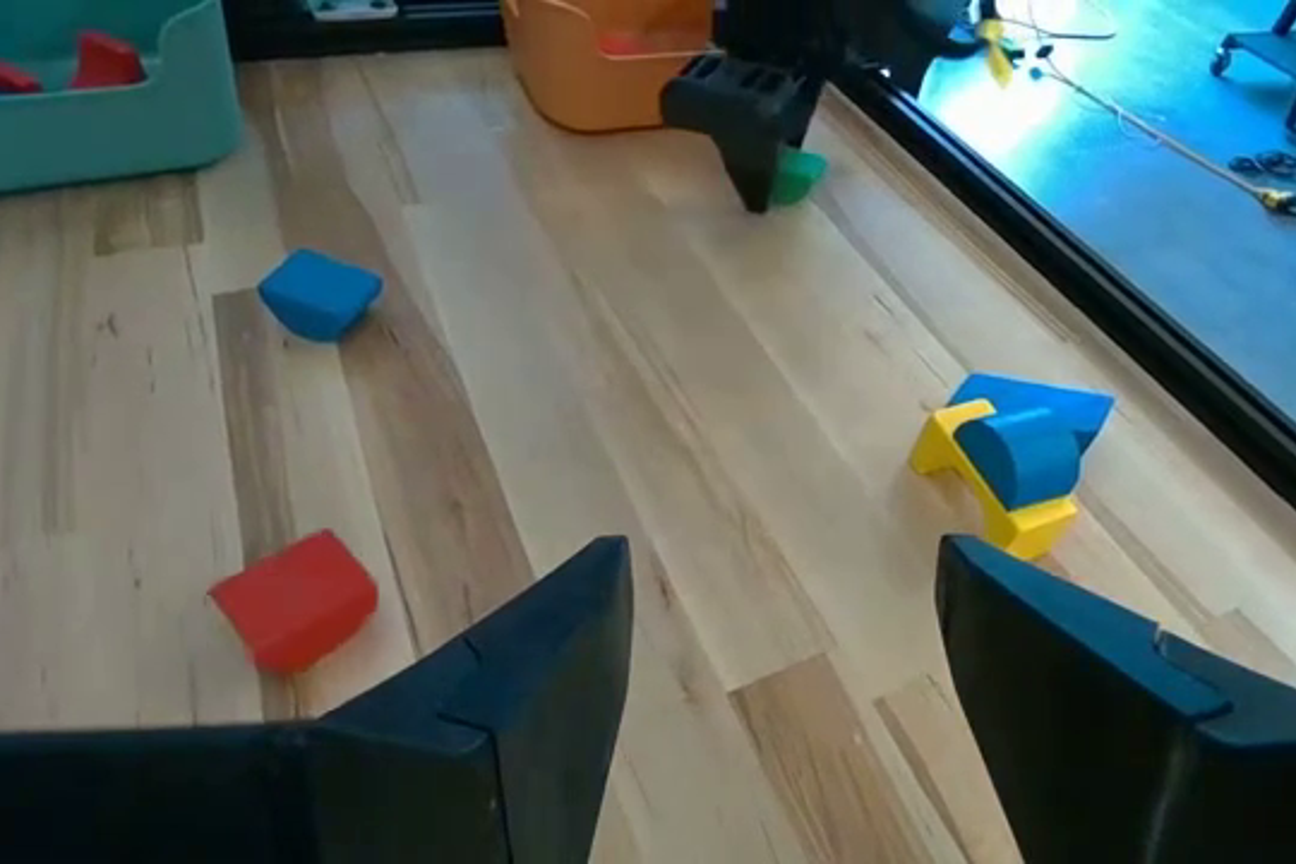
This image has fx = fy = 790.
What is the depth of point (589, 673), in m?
0.083
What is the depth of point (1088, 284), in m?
0.416
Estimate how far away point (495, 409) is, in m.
0.318
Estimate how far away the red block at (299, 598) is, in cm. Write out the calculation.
True size ≈ 3.4 cm
Edge pixels: (271, 556), (333, 650)
Apparent size = √((333 - 271)² + (650 - 556)²) = 113 px
Depth = focal length × true size / apparent size = 790 × 3.4 / 113 = 23.8 cm
